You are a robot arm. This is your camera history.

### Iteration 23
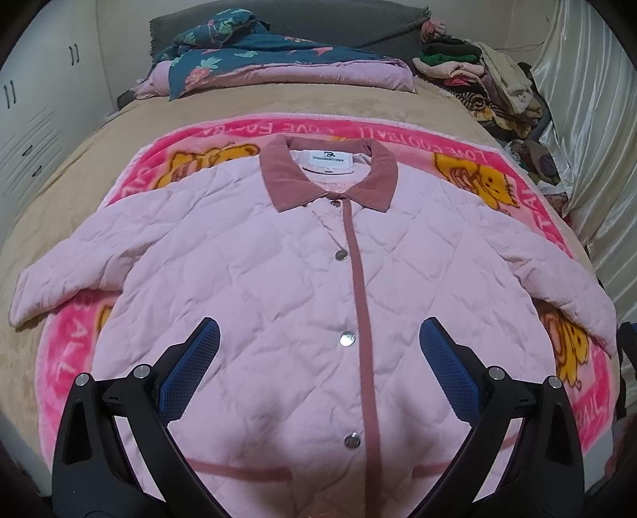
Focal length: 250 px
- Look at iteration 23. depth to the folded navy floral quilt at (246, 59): 85.5 cm
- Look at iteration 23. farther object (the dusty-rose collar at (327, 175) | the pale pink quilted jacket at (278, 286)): The dusty-rose collar

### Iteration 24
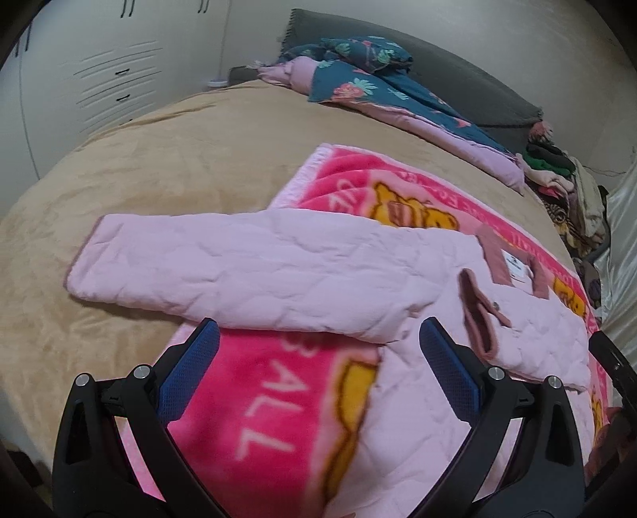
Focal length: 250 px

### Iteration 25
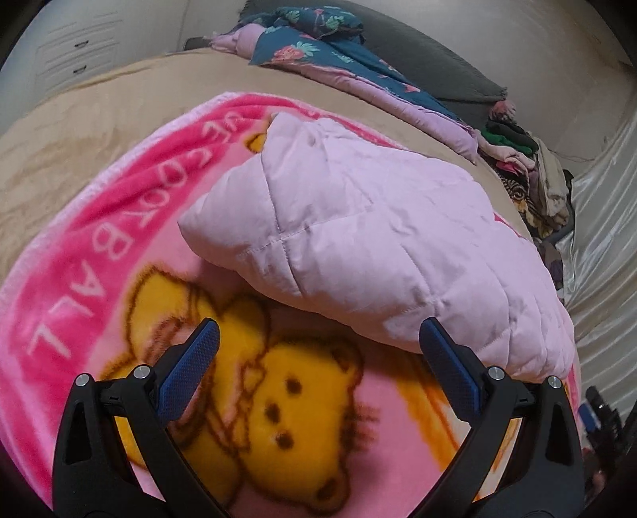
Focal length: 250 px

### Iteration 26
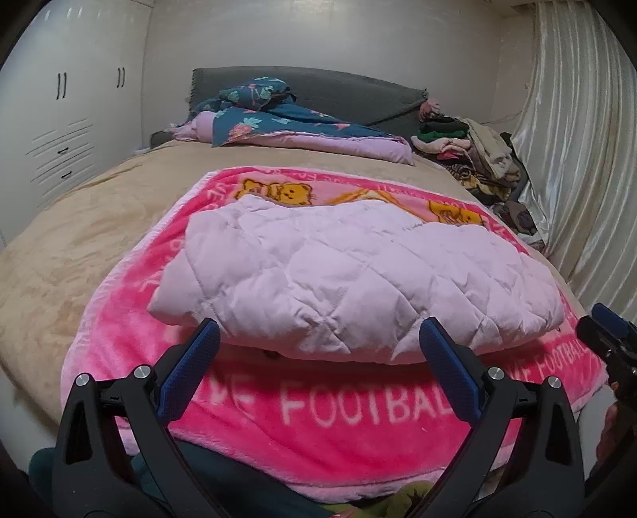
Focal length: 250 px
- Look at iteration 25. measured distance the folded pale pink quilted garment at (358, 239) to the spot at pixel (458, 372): 9.1 cm
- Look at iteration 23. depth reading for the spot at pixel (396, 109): 72.4 cm
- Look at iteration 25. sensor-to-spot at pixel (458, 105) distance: 138.3 cm
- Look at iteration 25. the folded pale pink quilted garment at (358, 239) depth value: 14.0 cm
